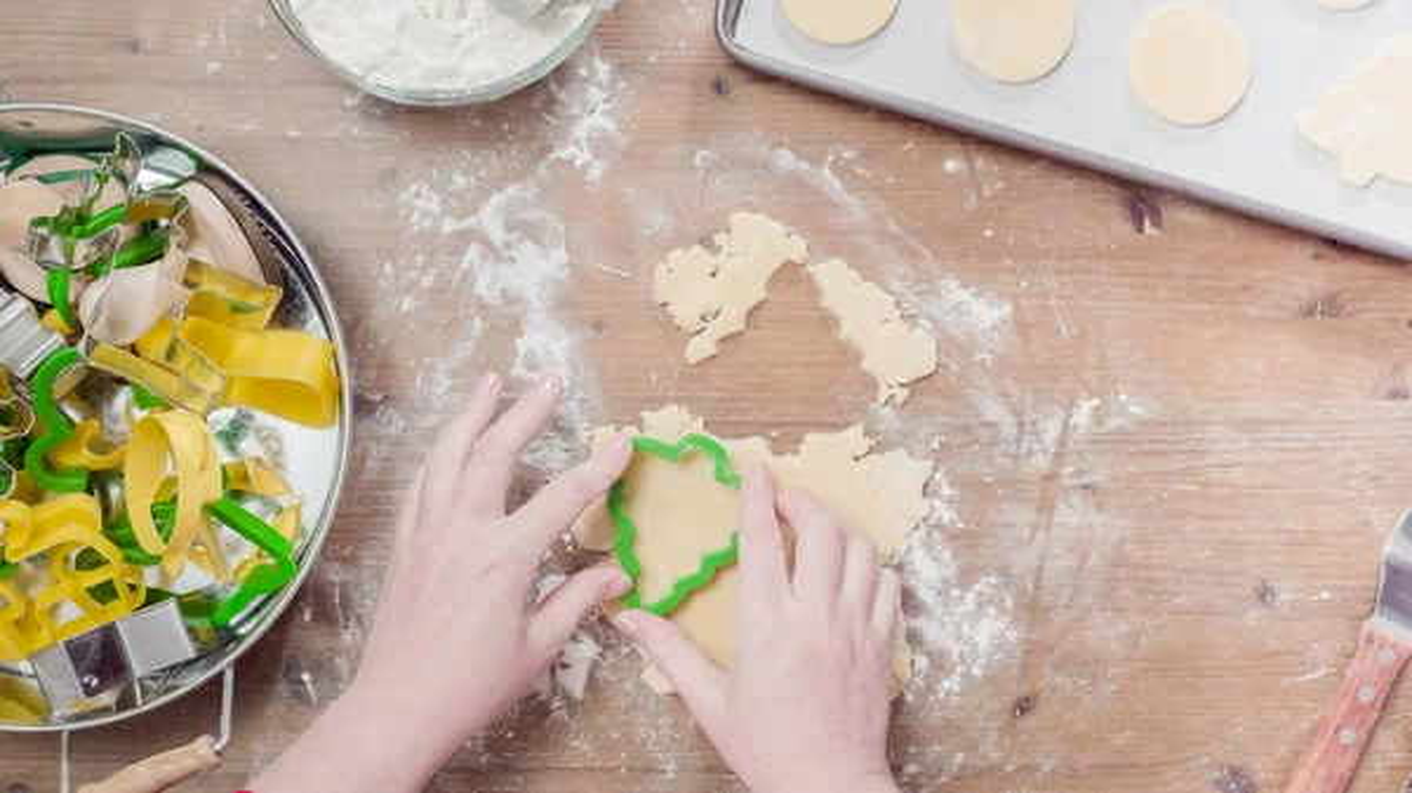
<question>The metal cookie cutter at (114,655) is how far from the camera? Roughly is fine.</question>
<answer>98 centimeters</answer>
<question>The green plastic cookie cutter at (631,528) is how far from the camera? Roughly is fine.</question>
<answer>102 centimeters</answer>
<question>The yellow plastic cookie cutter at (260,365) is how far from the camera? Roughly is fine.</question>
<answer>100 centimeters</answer>
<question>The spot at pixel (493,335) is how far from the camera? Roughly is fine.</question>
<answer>105 centimeters</answer>
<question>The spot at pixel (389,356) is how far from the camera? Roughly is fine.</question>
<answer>105 centimeters</answer>
